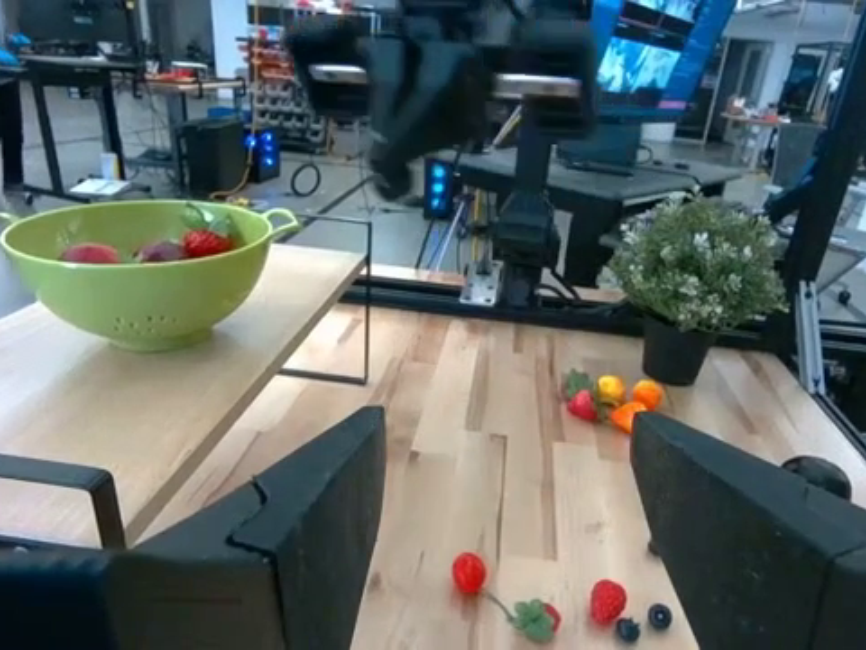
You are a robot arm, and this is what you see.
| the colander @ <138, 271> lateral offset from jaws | 0.178 meters to the left |
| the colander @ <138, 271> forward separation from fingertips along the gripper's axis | 0.199 meters |
